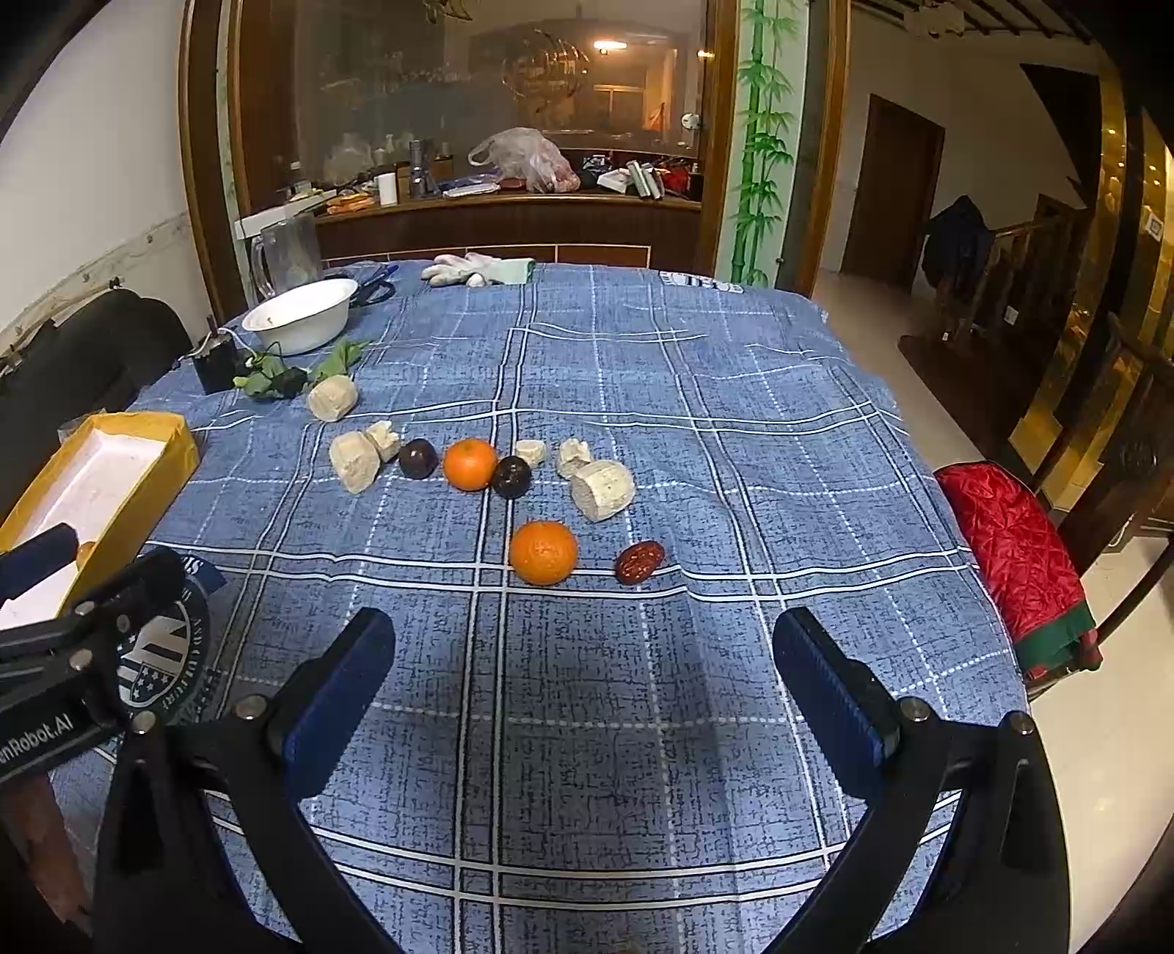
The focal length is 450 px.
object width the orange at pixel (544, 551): 3.5 cm
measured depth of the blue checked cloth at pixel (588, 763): 16.6 cm
